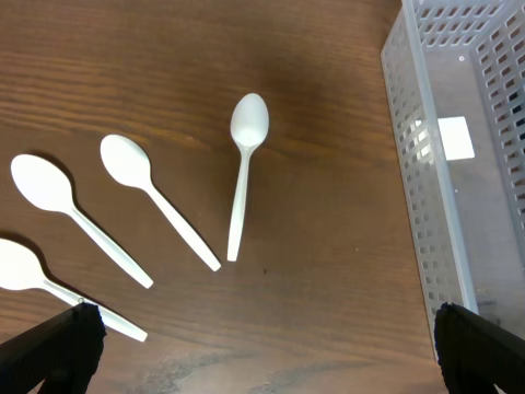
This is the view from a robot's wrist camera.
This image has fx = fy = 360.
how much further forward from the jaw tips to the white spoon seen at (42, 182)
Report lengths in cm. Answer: It's 22.7 cm.
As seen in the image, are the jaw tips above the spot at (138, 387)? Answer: Yes.
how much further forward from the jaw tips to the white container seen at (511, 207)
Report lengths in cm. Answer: It's 23.0 cm.
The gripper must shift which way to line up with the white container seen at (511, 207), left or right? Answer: I'd say right.
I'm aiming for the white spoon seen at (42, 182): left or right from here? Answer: Looks like left.
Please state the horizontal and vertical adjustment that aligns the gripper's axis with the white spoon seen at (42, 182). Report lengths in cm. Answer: In the gripper's own frame, pointing the fingers straight at the white spoon seen at (42, 182) calls for a shift of 20.5 cm to the left and 5.8 cm down.
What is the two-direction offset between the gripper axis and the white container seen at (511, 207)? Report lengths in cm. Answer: It's 23.7 cm to the right and 8.5 cm down.
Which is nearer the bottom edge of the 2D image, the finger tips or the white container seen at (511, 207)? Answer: The finger tips are nearer the bottom of the 2D image than the white container seen at (511, 207).
